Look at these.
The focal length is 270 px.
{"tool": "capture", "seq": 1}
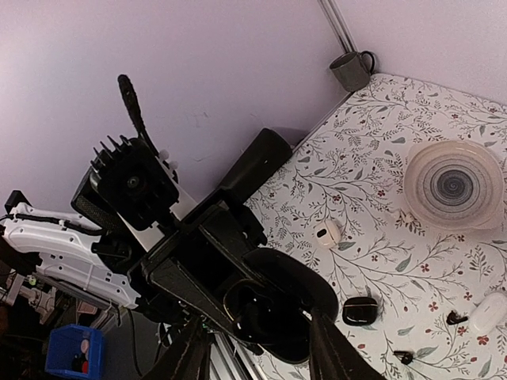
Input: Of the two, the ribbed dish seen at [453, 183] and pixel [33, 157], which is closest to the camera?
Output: ribbed dish seen at [453, 183]
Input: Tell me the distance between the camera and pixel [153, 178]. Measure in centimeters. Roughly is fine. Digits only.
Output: 14
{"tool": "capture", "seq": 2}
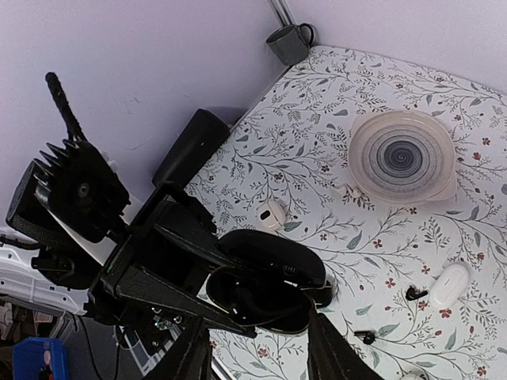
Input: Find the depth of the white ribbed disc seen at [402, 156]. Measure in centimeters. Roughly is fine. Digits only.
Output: 40
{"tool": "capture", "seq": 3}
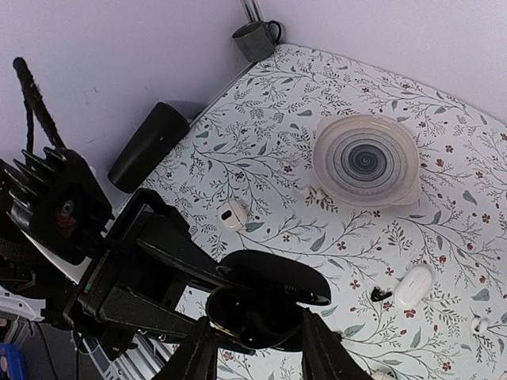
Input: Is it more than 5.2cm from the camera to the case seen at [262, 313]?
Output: Yes.
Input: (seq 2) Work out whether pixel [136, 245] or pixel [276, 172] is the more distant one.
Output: pixel [276, 172]
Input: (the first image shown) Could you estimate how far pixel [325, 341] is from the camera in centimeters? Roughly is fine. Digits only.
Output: 7
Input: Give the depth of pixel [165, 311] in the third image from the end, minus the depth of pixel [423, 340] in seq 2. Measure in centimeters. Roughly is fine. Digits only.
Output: -9
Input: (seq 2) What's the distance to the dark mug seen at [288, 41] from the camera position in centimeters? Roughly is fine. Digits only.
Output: 61
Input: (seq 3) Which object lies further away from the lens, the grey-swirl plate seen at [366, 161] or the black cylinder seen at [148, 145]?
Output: black cylinder
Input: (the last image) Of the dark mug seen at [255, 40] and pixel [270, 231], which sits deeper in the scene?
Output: dark mug seen at [255, 40]
